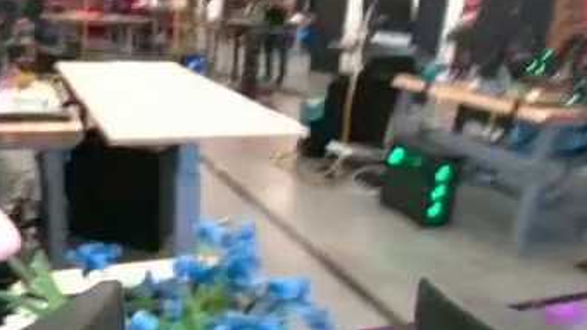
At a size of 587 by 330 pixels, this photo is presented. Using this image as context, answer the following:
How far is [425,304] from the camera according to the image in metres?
0.106

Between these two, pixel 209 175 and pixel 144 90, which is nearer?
pixel 144 90

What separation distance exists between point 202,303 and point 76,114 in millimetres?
1835

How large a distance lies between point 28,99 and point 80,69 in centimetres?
86.3

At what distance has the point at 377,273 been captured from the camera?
114.00 inches

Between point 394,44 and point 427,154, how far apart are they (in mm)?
927

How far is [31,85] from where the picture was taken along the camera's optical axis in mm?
2432

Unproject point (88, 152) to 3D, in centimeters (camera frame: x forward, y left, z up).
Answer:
(259.0, 98.0, 6.1)

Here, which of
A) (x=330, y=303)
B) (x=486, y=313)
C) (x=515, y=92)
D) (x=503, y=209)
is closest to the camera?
(x=486, y=313)

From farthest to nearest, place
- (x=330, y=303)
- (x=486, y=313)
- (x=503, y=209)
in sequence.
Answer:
(x=503, y=209)
(x=330, y=303)
(x=486, y=313)

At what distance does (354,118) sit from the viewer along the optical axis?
4.309 m

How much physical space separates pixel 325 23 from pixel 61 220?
3.506m

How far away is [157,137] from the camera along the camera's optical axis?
6.127ft

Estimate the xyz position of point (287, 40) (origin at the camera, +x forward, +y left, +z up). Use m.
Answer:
(5.115, 0.076, 1.089)

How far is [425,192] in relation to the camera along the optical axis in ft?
11.718

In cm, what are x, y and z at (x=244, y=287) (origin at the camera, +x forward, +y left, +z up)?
(44.9, 4.1, -10.0)

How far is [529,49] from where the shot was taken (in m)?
3.872

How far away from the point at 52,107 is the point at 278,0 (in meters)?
3.301

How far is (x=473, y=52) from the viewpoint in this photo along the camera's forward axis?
13.115 ft

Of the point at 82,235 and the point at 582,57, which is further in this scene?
the point at 582,57

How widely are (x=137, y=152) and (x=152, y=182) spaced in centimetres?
15.9

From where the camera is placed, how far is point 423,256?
3.148 metres

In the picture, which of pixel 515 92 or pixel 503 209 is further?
pixel 503 209
